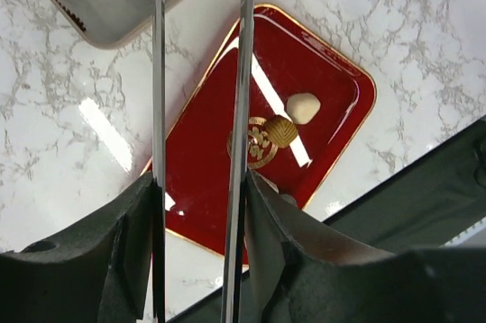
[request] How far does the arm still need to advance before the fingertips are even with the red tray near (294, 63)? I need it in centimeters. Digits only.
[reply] 19.7
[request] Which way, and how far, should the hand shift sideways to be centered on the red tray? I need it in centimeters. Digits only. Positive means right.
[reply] 9.4
